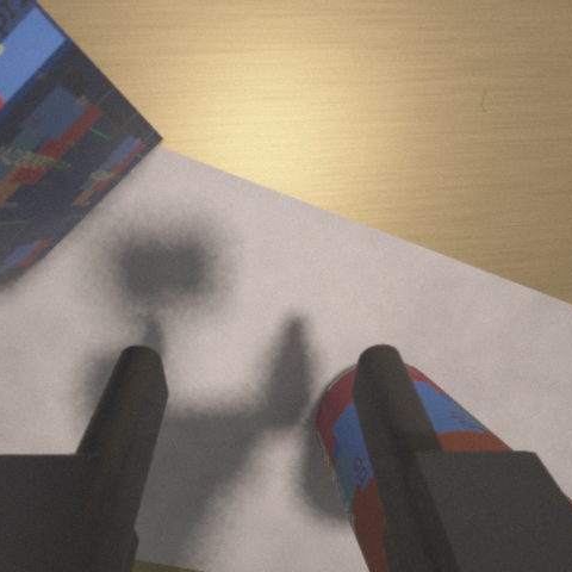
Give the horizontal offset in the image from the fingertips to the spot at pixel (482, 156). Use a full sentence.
Measured left/right from the fingertips, the spot at pixel (482, 156) sits 10.2 cm right.
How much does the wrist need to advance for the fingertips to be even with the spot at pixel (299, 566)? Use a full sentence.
Along where the gripper points, the separation between its tips and the spot at pixel (299, 566) is 1.6 cm.
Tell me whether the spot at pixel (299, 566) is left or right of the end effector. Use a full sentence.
With the gripper as reference, the spot at pixel (299, 566) sits to the right.
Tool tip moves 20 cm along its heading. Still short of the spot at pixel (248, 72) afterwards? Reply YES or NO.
NO
